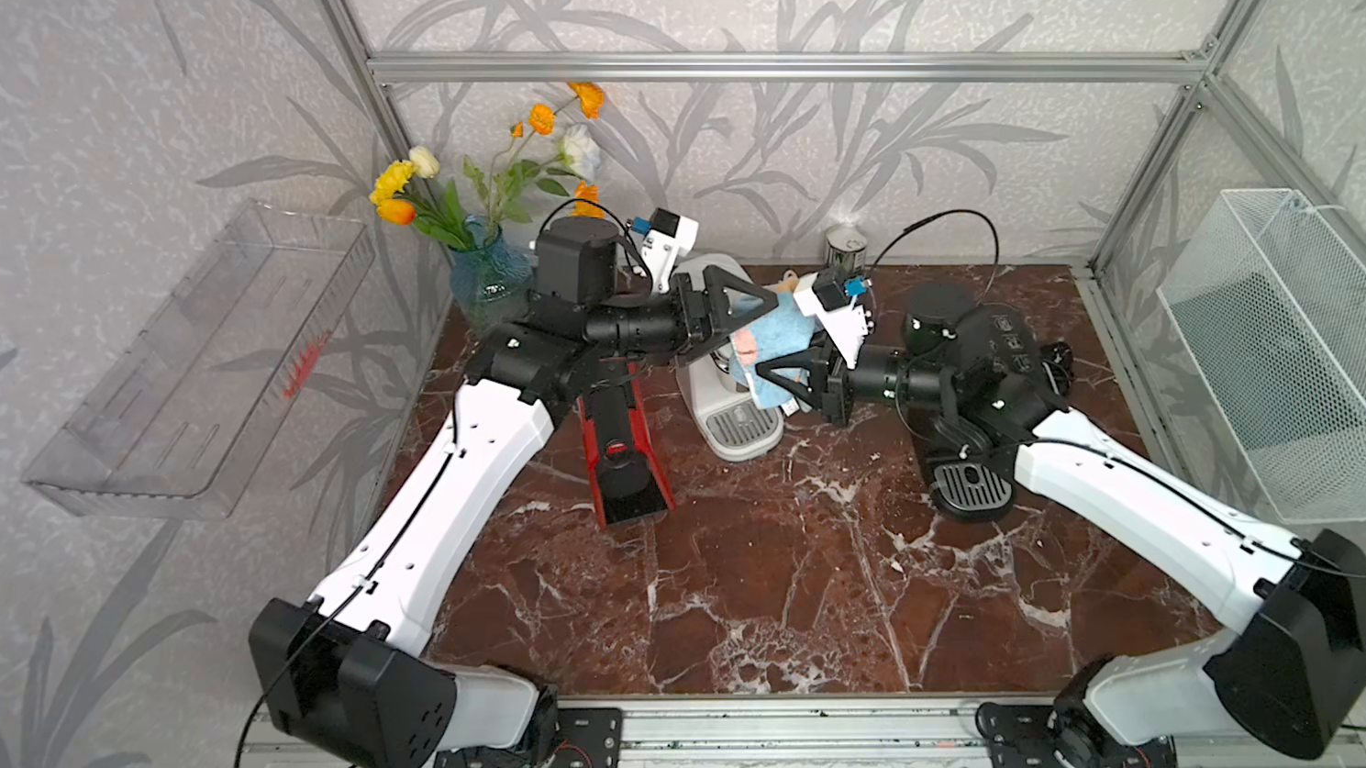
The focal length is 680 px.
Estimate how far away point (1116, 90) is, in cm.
101.7
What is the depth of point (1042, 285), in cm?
120.6
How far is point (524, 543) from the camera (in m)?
0.906
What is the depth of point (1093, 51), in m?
0.970
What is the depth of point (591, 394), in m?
0.824
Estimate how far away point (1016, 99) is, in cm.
103.3
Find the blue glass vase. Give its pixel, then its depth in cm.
(482, 275), 105.1 cm
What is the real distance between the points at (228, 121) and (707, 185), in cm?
65.0
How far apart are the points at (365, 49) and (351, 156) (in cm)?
15.0
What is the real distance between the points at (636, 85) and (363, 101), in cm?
39.1
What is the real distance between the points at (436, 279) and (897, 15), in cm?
88.7
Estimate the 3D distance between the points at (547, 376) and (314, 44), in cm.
68.3
